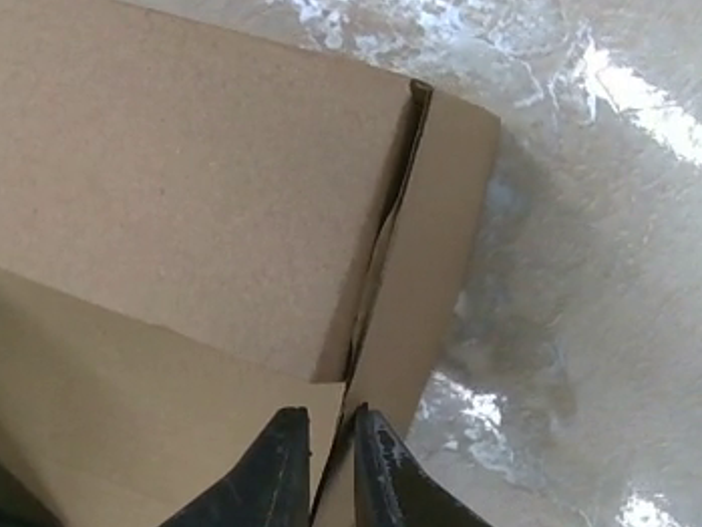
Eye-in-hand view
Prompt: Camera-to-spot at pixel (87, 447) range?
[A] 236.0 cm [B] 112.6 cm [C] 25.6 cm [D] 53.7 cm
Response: [C] 25.6 cm

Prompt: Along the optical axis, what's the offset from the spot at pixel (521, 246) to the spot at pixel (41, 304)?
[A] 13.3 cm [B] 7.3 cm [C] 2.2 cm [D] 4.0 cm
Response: [D] 4.0 cm

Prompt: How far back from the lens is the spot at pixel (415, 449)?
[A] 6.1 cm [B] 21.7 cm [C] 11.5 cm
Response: [C] 11.5 cm

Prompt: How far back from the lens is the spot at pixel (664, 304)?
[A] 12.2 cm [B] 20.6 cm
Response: [B] 20.6 cm

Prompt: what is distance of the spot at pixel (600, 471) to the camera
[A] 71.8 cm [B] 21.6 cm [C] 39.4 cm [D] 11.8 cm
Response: [B] 21.6 cm

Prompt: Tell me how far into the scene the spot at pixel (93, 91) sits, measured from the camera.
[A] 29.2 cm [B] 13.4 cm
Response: [B] 13.4 cm

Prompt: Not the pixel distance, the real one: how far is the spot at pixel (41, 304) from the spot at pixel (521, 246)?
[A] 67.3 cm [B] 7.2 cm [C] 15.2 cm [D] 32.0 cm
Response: [C] 15.2 cm

